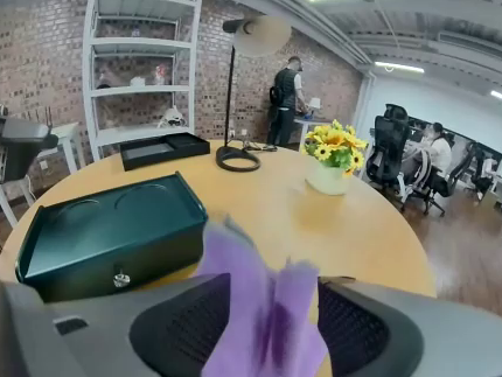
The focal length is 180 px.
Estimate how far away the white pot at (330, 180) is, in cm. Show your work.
Physical size ≈ 11.3 cm
Edge pixels: (308, 172), (347, 186)
Size in the image = √((347 − 308)² + (186 − 172)²) = 41 px
Depth = focal length × physical size / size in the image = 180 × 11.3 / 41 = 49.6 cm
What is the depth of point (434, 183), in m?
1.79
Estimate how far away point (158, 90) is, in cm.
135.8
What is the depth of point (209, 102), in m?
2.41
